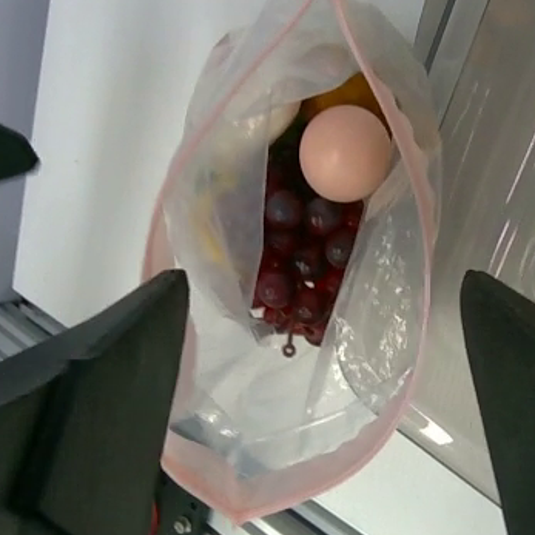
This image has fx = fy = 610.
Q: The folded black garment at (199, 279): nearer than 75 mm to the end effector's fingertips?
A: no folded black garment visible
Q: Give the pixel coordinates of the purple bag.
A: purple bag not found
